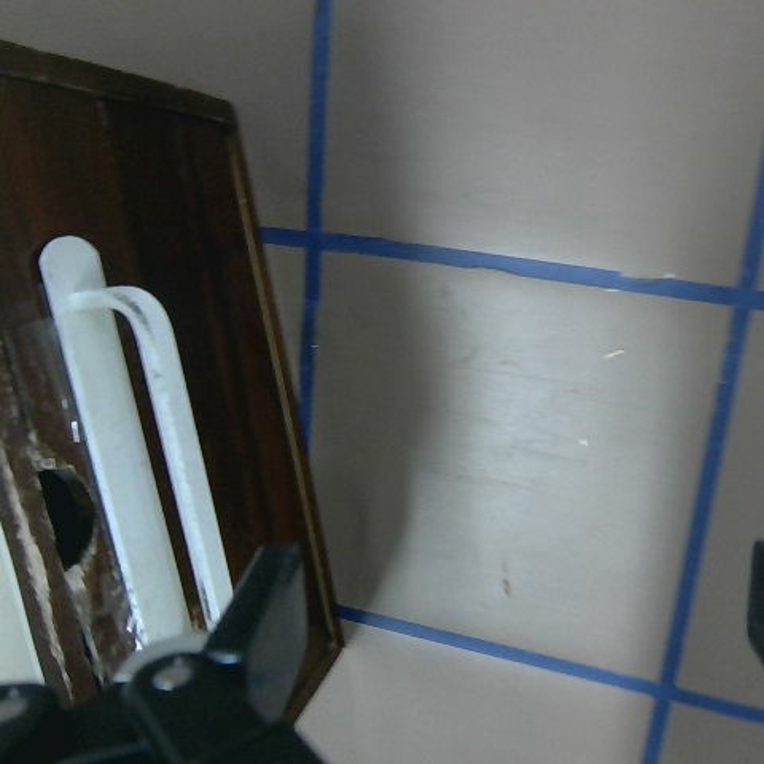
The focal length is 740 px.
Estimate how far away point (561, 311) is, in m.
0.406
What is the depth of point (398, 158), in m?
0.407
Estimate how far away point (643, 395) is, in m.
0.406
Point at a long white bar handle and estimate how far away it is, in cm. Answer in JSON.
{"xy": [81, 303], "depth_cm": 28.0}
